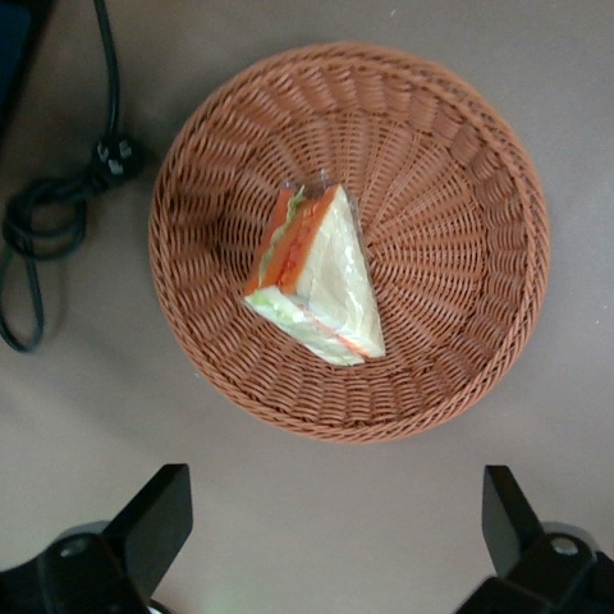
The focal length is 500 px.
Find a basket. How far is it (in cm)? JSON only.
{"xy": [464, 218], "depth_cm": 38.2}
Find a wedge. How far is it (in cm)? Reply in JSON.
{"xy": [314, 279], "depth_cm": 30.1}
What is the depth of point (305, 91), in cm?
34.6
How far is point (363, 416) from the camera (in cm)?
40.8
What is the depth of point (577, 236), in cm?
39.7
